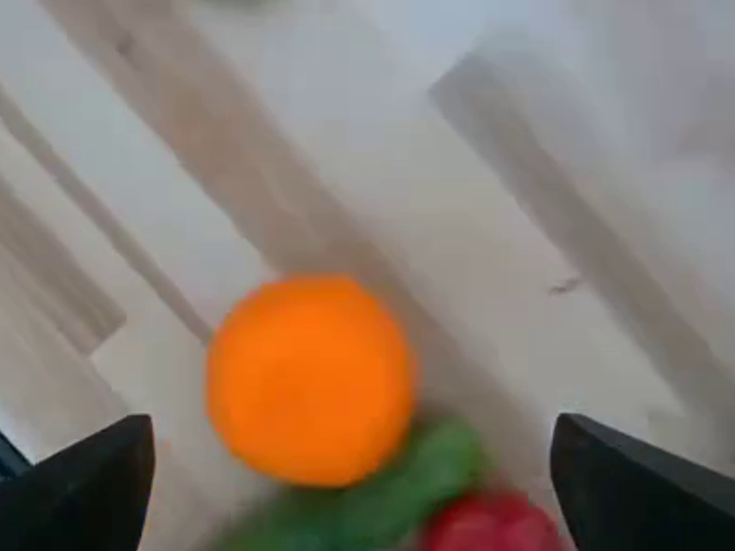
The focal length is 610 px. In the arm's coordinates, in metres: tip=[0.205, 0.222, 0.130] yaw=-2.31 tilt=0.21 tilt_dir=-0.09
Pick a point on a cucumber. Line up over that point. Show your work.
Cucumber: pixel (309, 533)
Spot straight below the gripper: (362, 347)
Offset right in the image: about -0.019 m
Offset up in the image: about -0.081 m
Image right, in the arm's axes = (cos(yaw), sin(yaw)) = (cos(-2.31), sin(-2.31)) = (-0.674, -0.739)
Image up, in the arm's axes = (-sin(yaw), cos(yaw)) = (0.739, -0.674)
Move = offset right * image right + offset up * image up = -0.019 * (-0.674, -0.739) + (-0.081) * (0.739, -0.674) = (-0.047, 0.069) m
Target = tip + move = (0.205, 0.222) + (-0.047, 0.069) = (0.158, 0.291) m
Distance to move = sqrt((-0.047)^2 + 0.069^2) = 0.083 m
Lined up to begin with (within 0.02 m)? 0.083 >= 0.02, so no
